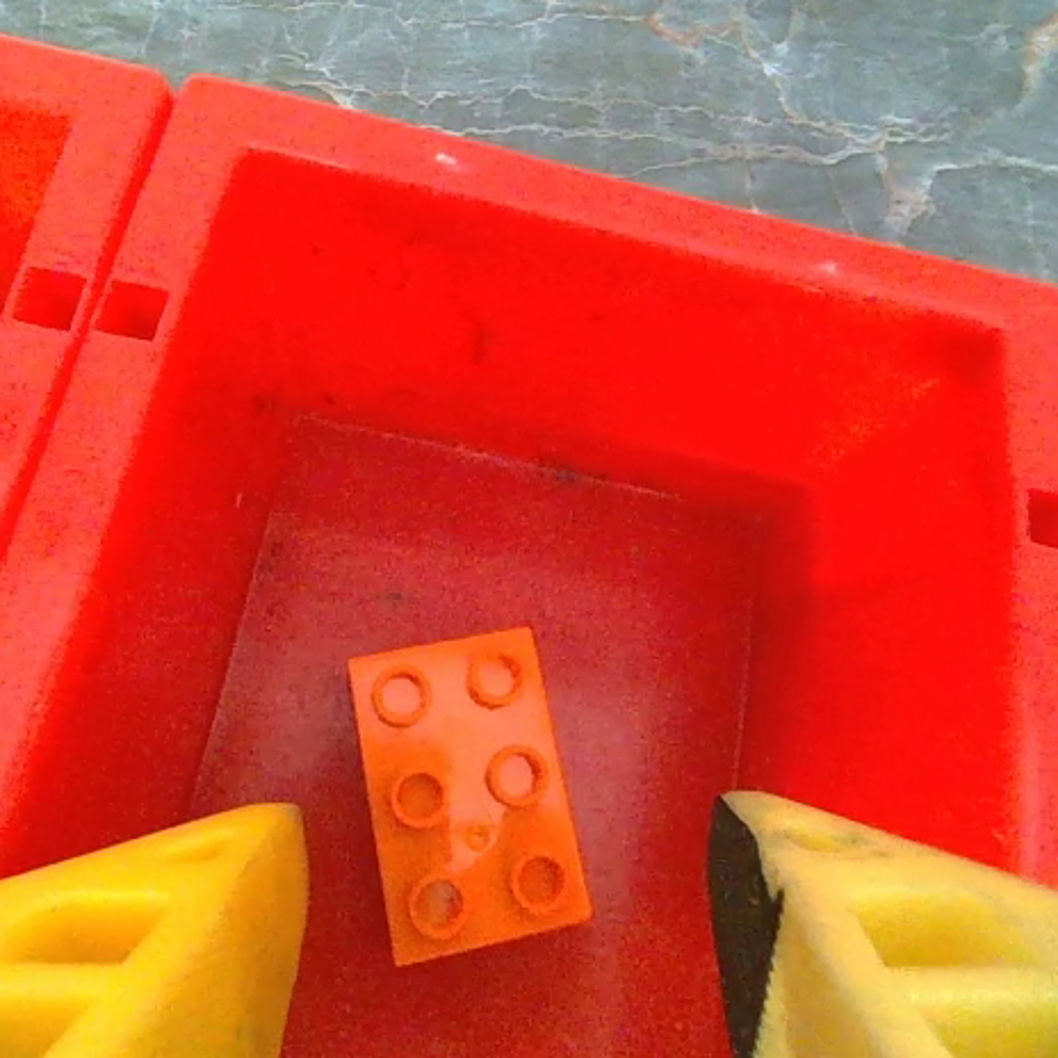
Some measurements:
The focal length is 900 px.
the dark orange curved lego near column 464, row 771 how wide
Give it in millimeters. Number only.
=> 30
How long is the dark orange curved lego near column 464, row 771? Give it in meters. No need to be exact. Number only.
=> 0.05
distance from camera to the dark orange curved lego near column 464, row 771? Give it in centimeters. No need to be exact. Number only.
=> 14
